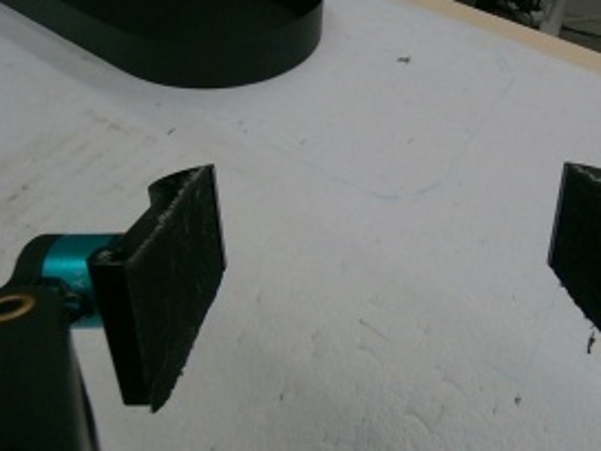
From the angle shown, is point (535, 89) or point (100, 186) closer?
point (100, 186)

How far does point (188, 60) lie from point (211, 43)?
17 millimetres

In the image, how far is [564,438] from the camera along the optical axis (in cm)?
15.9

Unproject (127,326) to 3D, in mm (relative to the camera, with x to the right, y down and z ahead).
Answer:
(-27, 16, 78)

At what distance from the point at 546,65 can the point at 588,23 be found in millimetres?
1835

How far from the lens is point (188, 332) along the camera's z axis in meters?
0.10

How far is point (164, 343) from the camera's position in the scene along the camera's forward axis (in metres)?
0.09

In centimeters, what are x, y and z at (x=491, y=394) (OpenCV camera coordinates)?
(7.0, 6.2, 17.0)

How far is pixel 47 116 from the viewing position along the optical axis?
0.27 metres

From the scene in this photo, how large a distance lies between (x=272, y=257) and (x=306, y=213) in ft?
0.10

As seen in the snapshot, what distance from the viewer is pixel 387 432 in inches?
6.37

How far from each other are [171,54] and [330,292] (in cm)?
16.9

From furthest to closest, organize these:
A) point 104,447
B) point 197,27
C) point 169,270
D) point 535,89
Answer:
point 197,27, point 535,89, point 104,447, point 169,270

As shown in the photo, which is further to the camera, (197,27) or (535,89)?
(197,27)

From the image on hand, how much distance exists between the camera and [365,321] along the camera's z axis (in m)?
0.19

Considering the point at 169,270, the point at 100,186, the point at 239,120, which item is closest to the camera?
the point at 169,270

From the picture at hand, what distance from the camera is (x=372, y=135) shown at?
266mm

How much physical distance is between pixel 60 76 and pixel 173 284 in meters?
0.26

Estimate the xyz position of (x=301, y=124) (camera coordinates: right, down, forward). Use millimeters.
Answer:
(1, -57, 271)

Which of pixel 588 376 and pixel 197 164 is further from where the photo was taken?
pixel 197 164

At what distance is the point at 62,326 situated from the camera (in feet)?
0.22

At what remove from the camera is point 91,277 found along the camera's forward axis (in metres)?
0.08

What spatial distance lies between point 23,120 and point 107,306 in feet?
0.77
